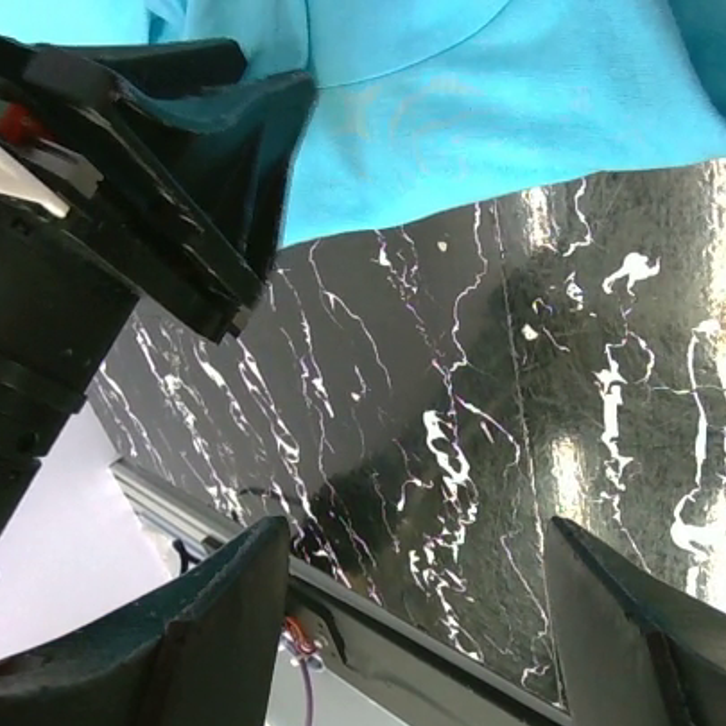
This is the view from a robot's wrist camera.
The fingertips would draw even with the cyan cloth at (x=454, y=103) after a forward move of 0.14 m.
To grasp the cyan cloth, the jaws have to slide right.
